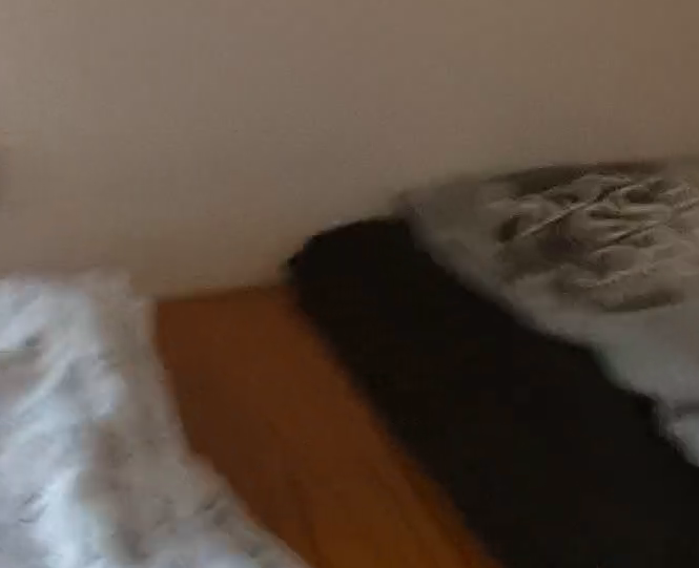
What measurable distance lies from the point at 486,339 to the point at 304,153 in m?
0.211

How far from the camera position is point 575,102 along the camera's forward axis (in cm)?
53.7

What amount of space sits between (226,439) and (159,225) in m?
0.208

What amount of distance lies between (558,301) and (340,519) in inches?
5.69

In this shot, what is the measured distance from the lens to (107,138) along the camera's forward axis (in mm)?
455

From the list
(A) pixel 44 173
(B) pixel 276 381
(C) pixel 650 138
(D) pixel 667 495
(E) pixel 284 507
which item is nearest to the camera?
(D) pixel 667 495

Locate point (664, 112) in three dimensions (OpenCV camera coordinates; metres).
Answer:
(0.242, -0.136, 0.558)

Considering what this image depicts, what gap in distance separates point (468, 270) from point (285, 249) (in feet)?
0.487

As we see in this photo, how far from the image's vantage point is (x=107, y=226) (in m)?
0.471

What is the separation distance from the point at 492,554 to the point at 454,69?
1.166ft

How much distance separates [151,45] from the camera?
1.463 ft

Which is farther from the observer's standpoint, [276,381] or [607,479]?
[276,381]

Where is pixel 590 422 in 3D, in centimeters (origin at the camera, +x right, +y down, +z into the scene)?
(8.2, 4.4, 25.3)

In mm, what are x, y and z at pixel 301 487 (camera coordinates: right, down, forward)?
(-17, 73, 276)

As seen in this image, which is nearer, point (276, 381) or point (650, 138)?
point (276, 381)

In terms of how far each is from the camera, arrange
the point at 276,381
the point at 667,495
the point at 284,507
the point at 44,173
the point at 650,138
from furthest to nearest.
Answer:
the point at 650,138, the point at 44,173, the point at 276,381, the point at 284,507, the point at 667,495

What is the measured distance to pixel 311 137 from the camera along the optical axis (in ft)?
1.615

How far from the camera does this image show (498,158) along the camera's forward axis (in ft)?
1.743

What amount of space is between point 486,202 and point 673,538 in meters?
0.295

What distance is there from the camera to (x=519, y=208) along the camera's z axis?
454 millimetres

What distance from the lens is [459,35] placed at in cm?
49.9

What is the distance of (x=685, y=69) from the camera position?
0.552 meters
